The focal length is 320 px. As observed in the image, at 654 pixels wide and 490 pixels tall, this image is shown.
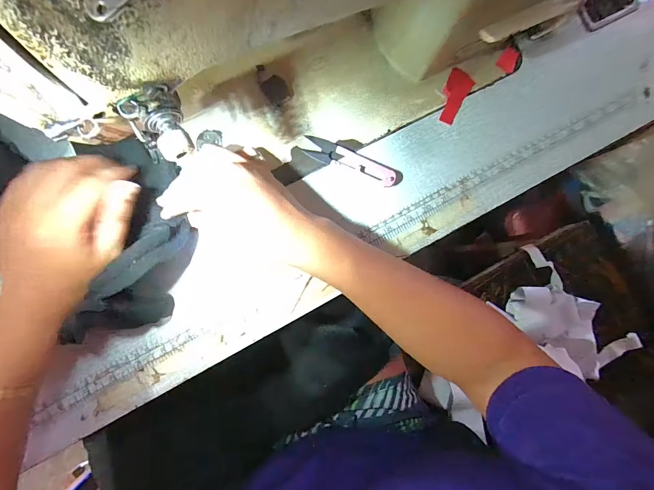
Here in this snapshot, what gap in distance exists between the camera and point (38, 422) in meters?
0.286

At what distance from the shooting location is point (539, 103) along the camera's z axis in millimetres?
373

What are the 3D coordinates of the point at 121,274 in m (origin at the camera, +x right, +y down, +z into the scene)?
(-0.160, 0.023, 0.248)

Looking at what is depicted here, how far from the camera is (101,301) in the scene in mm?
246

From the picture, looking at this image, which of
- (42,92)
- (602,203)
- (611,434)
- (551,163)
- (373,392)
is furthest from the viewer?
(602,203)

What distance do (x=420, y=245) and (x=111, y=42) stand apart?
0.982ft

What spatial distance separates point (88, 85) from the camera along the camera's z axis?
0.155m

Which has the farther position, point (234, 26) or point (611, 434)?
point (611, 434)

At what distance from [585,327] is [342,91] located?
603 mm

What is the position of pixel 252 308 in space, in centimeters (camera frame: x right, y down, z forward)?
(-7.5, 6.4, 31.9)

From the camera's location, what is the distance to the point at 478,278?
62.8cm

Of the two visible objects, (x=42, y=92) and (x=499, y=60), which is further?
(x=499, y=60)

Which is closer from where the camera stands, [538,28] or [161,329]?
[161,329]

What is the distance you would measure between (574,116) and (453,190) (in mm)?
180

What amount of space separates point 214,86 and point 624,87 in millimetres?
466

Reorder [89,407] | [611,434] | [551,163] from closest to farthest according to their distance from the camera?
[611,434] → [89,407] → [551,163]

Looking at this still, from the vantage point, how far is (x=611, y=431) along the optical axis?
0.209 metres

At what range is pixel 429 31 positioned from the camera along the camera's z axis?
29.5 centimetres

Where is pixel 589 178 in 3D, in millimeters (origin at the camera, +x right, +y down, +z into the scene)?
(596, -150, 722)

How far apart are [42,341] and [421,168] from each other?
1.226 ft

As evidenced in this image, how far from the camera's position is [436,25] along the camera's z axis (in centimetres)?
28.6

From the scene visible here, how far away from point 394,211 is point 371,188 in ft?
0.116

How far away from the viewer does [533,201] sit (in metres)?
0.851
